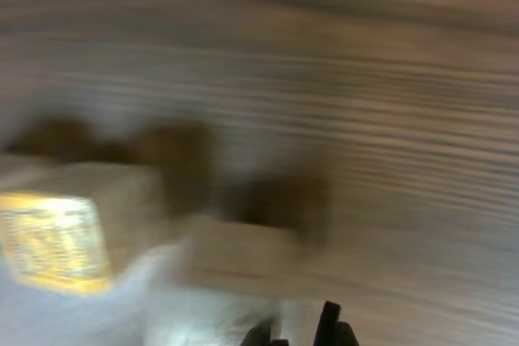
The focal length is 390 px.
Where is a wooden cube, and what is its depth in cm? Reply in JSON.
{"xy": [79, 220], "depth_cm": 10.2}
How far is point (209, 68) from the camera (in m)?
0.106
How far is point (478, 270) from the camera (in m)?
0.101
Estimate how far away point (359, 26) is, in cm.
9.0
